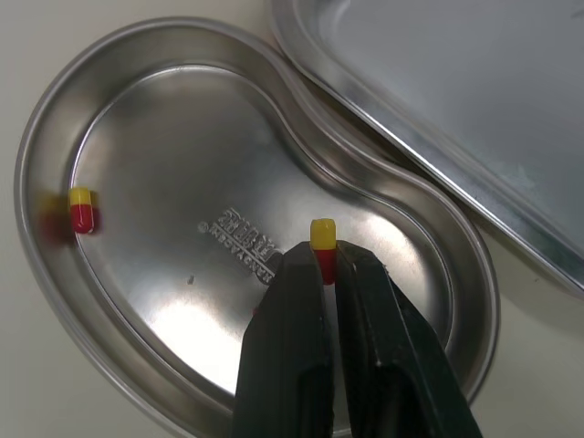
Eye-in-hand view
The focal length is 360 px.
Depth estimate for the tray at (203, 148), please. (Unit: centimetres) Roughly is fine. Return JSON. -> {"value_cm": 15}
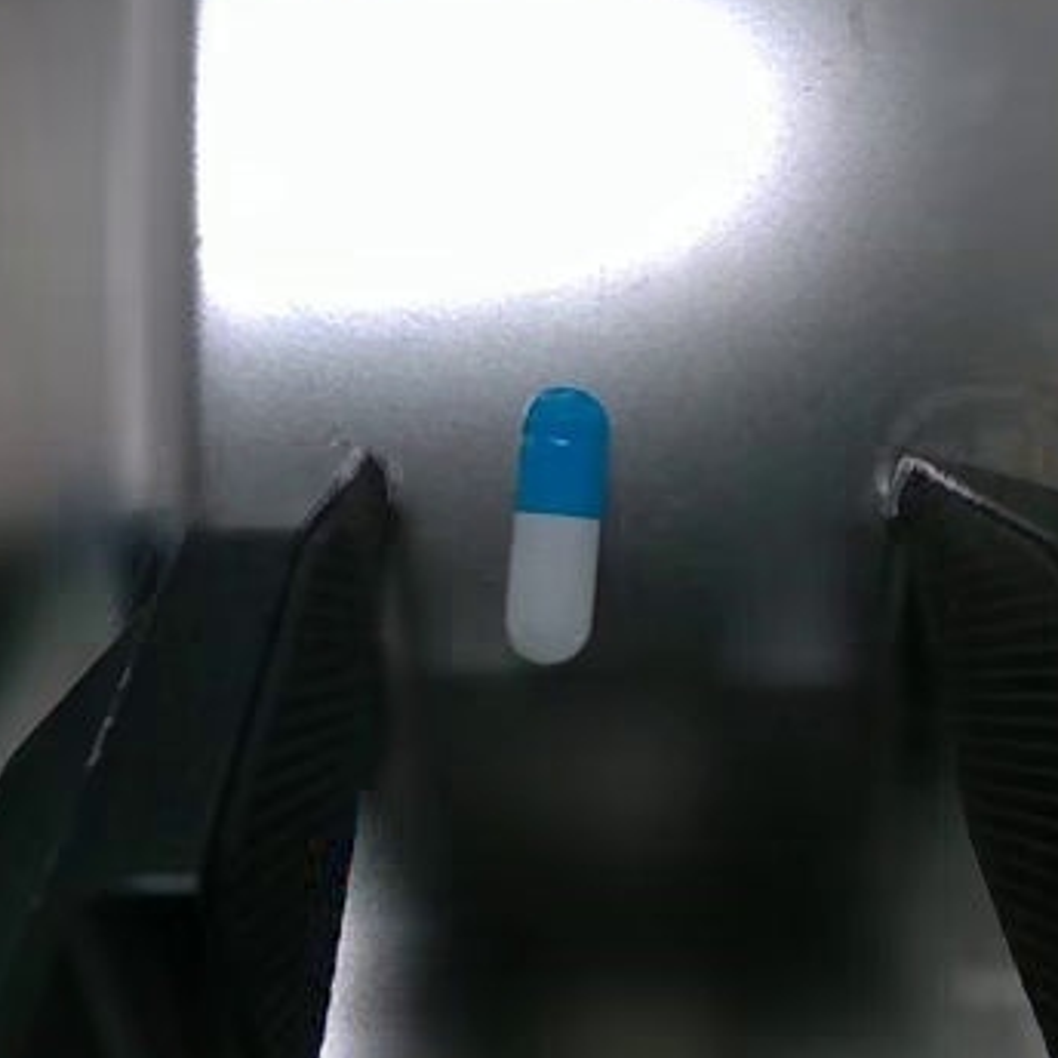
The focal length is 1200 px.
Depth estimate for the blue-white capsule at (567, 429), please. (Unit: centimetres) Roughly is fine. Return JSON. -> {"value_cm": 10}
